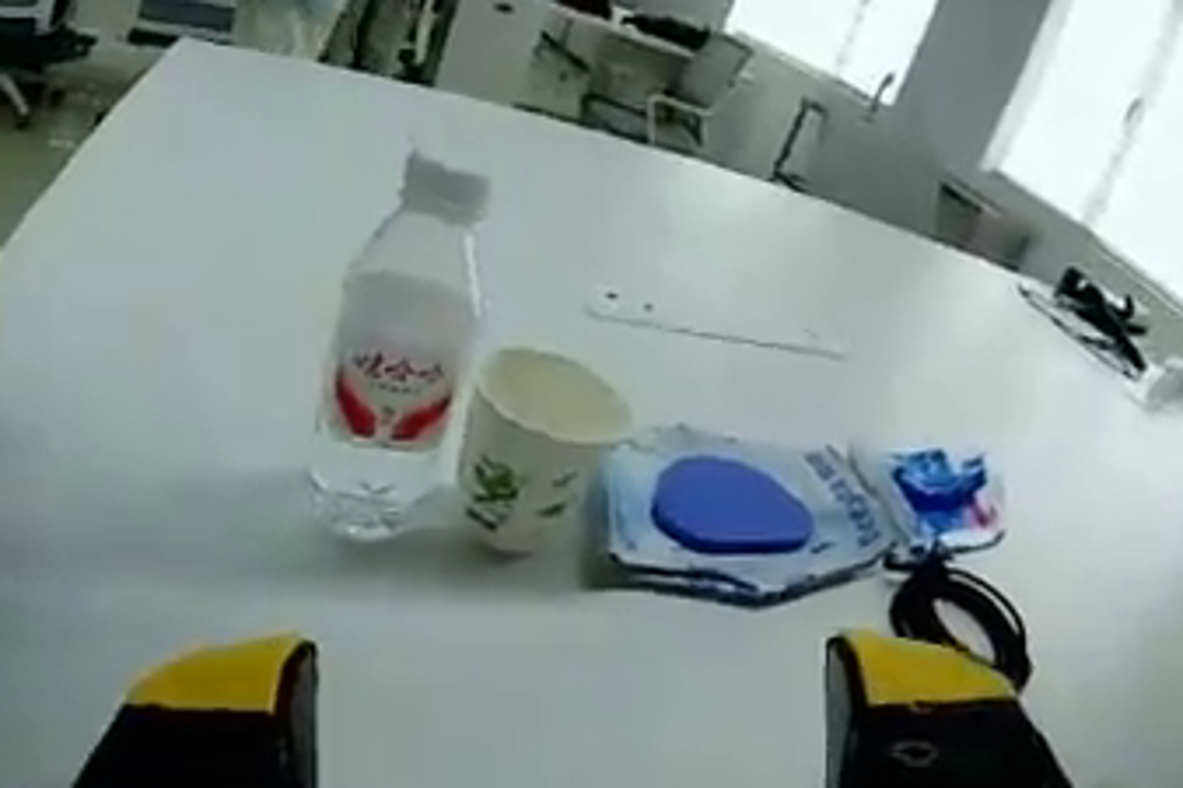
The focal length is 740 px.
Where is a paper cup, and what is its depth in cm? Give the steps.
Location: (544, 418)
Edges: (473, 531), (577, 364)
Size in the image = √((577 - 473)² + (531 - 364)²) = 197 px
Actual size ≈ 9.1 cm
Distance = focal length · actual size / size in the image = 740 · 9.1 / 197 = 34.2 cm
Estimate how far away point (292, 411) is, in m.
0.369
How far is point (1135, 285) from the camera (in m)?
2.074
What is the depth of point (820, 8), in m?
3.792
